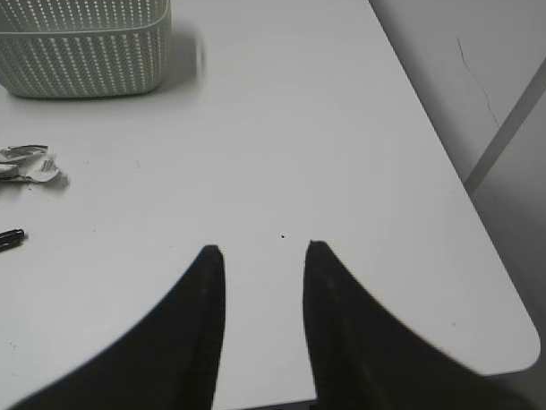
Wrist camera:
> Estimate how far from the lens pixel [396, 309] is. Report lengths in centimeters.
35.9
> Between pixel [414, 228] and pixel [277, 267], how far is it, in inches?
5.2
